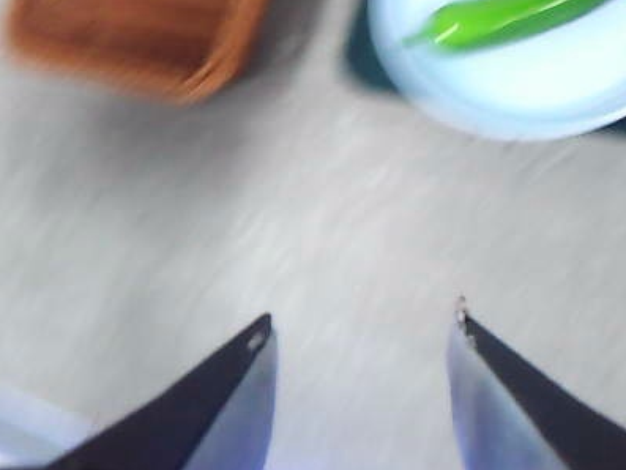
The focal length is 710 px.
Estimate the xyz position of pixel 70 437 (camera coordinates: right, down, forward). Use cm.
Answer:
(-15.7, 13.1, 48.6)

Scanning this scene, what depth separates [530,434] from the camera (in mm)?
87

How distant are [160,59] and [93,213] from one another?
4.68 inches

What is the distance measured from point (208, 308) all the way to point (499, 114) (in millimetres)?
219

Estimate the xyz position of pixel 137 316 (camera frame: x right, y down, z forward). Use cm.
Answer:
(-11.5, 5.3, 48.5)

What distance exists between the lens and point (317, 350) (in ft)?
1.411

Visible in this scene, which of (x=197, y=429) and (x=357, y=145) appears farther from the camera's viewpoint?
(x=357, y=145)

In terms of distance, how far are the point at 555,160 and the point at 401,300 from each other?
120 millimetres

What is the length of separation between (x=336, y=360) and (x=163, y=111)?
0.720 feet

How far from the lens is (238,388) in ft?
0.328

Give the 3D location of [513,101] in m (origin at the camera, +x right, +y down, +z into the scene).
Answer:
(0.117, -0.078, 0.405)

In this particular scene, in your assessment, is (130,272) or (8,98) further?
(8,98)

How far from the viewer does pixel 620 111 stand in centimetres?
36.3

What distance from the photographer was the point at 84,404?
48.7cm

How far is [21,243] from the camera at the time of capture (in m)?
0.536

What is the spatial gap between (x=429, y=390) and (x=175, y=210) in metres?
0.210

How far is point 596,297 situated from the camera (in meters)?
0.373

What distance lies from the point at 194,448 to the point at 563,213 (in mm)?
341

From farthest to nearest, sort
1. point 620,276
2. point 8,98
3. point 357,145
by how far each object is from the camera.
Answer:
1. point 8,98
2. point 357,145
3. point 620,276

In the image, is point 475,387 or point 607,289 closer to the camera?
point 475,387

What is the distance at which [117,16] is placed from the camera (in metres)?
0.531

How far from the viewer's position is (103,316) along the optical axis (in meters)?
0.495

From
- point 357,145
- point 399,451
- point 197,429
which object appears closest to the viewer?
point 197,429
